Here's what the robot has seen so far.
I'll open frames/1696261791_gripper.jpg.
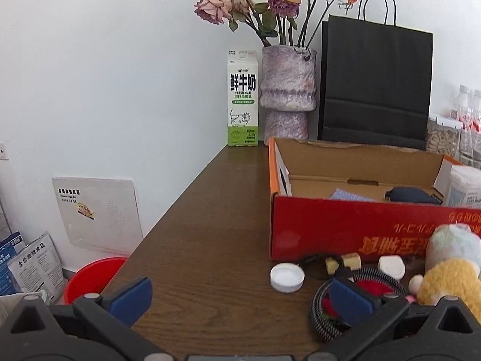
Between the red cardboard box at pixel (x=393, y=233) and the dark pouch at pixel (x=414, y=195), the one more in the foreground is the red cardboard box.
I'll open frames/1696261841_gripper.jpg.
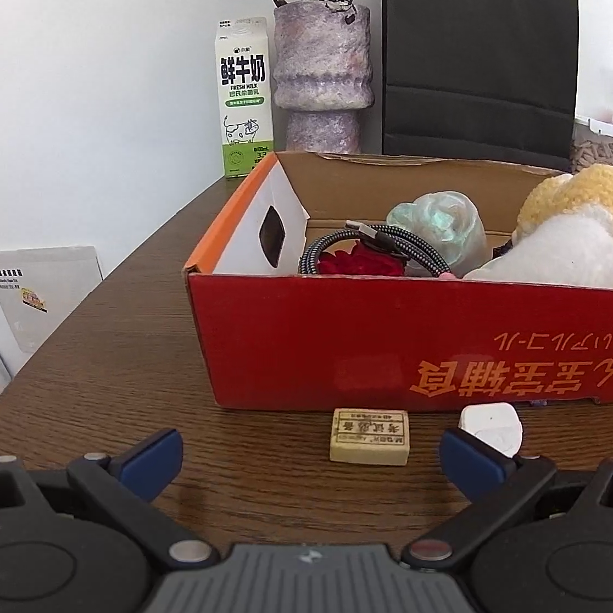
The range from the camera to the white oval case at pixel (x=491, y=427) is 153 mm.
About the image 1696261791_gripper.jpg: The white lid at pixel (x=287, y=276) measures 30 mm across.
